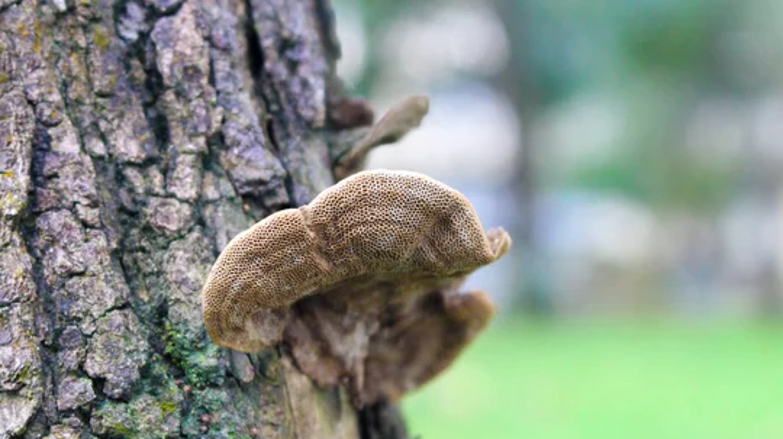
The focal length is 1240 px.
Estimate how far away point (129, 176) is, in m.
0.449
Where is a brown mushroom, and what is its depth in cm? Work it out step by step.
Pixel: (357, 283)
Edges: (203, 309), (508, 248)
Apparent size = √((508 − 203)² + (309 − 248)²) = 311 px
Physical size ≈ 10.5 cm
Distance = focal length × physical size / apparent size = 1240 × 10.5 / 311 = 41.9 cm
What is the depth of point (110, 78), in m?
0.455
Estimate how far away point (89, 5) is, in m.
0.458
